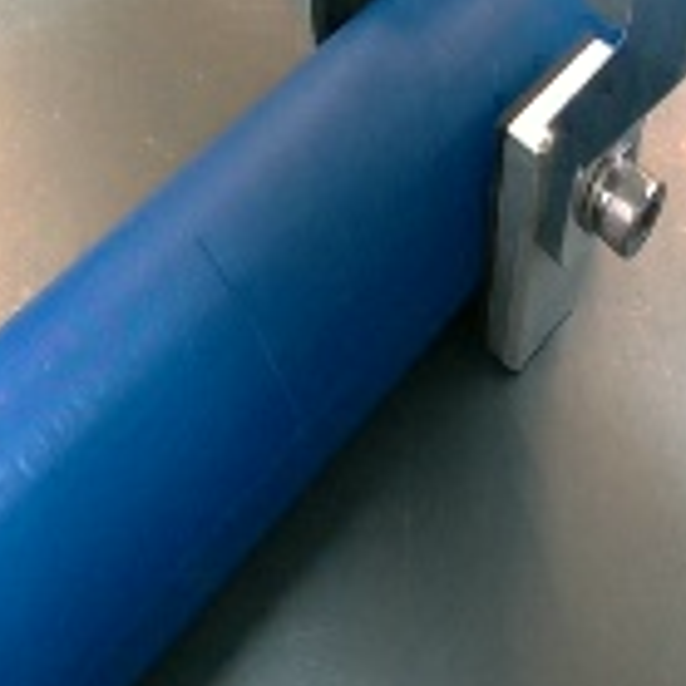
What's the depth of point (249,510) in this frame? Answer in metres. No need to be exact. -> 0.12 metres
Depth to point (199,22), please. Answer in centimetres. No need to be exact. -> 19 centimetres
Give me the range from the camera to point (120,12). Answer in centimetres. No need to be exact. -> 19 centimetres
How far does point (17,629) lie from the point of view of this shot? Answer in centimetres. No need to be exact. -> 10 centimetres
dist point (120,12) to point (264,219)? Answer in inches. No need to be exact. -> 4 inches
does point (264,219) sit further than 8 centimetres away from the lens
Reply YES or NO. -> YES
